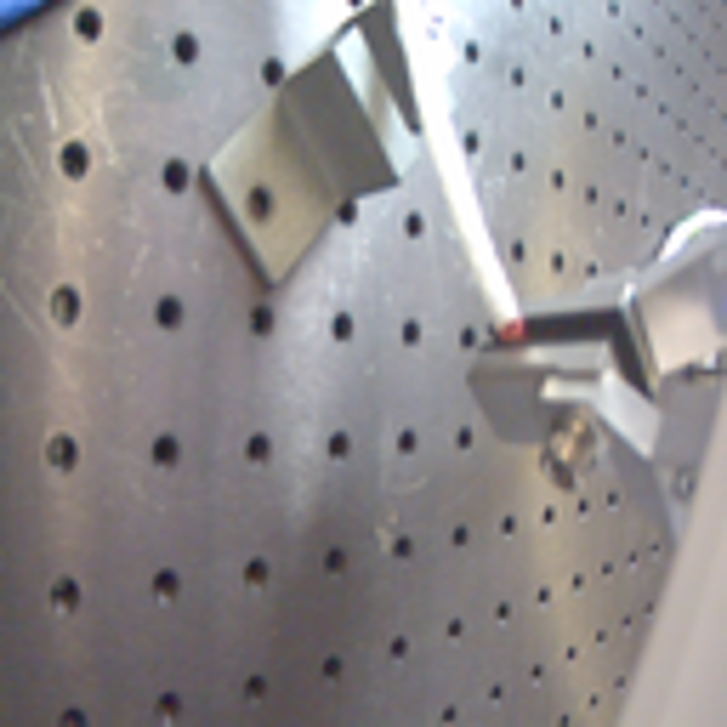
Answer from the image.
is the point at (110, 230) further away than 10 inches from cam
Write 1 for yes and 0 for no.
0
How far from the point at (383, 593) is the angled metal clip near (309, 156)? Tell me briefly.
3.9 inches or so.
